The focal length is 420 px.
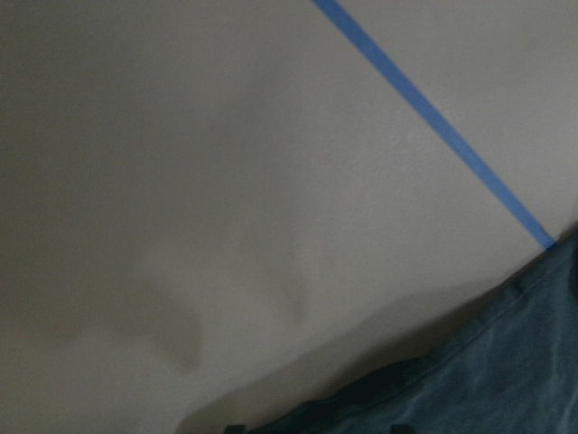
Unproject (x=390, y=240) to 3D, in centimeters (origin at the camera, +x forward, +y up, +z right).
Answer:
(22.2, -1.1, 5.3)

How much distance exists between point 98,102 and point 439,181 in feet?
0.571

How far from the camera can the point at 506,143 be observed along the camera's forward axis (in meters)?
0.253

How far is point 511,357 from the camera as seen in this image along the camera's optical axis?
25.7 centimetres

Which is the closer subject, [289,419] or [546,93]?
[289,419]

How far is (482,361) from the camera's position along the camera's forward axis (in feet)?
0.811

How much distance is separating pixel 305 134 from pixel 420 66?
0.079m

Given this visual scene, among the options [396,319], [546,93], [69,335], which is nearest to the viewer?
[69,335]

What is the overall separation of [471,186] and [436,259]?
48 mm

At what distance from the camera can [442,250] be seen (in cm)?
23.6

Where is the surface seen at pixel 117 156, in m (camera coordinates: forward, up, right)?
(0.168, 0.025, -0.069)

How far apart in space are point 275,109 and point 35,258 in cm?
11.6

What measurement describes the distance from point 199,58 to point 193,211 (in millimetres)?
65

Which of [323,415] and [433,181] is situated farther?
[433,181]

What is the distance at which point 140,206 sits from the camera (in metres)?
0.172

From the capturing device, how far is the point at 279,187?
0.196m

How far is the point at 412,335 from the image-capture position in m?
0.230

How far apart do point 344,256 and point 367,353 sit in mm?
53

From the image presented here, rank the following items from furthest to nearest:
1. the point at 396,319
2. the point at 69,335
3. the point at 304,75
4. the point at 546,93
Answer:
the point at 546,93
the point at 396,319
the point at 304,75
the point at 69,335

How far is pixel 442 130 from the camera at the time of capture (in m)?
0.233

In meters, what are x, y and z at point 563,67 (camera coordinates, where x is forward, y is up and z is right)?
(0.271, 0.099, 0.177)

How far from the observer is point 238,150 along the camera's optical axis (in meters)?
0.187
